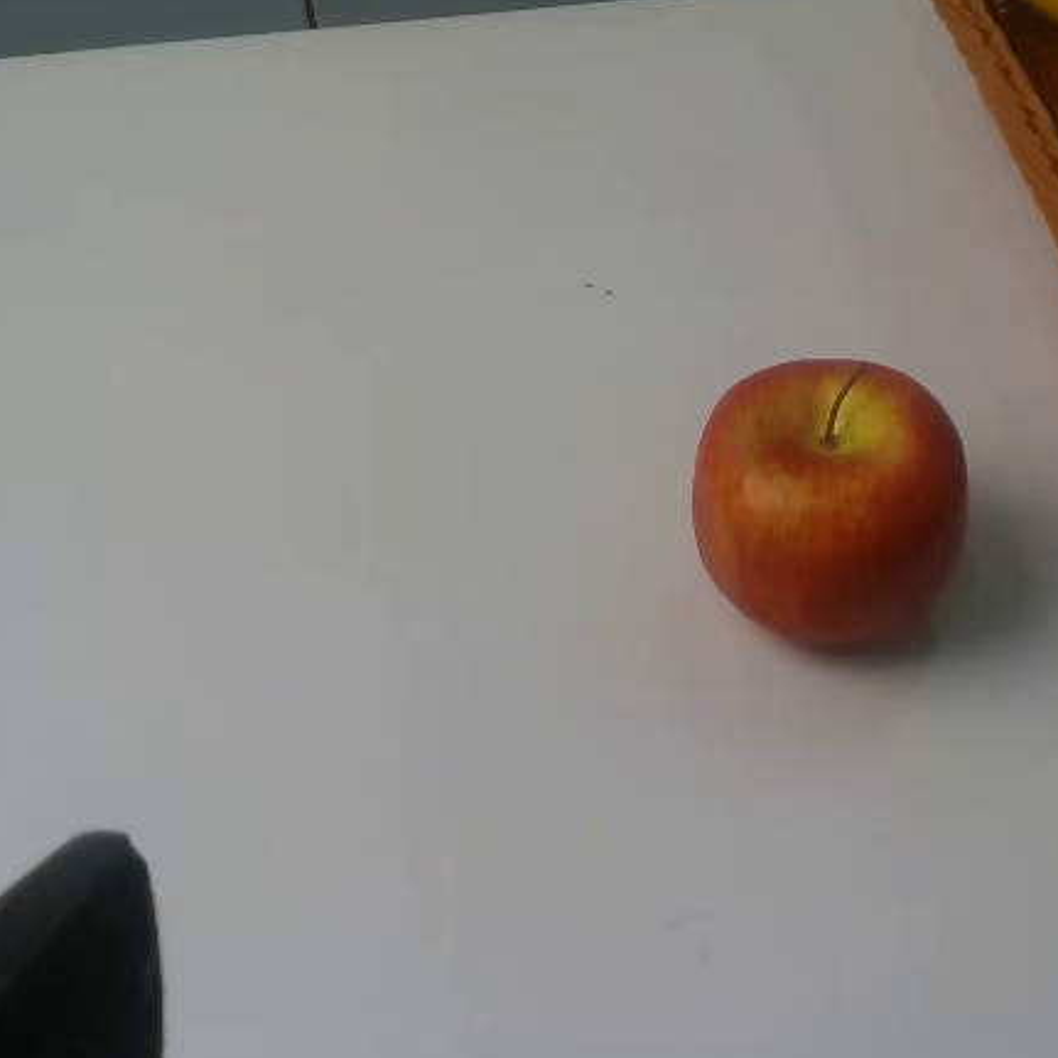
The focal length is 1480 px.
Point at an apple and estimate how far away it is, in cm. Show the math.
Position in the image: (830, 484)
Edges: (829, 359), (829, 644)
Size in pixels = 644 − 359 = 285 px
Physical size ≈ 8.2 cm
Distance = focal length × physical size / size in pixels = 1480 × 8.2 / 285 = 42.6 cm
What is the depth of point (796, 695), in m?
0.437
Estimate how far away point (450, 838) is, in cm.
40.9
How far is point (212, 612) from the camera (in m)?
0.460
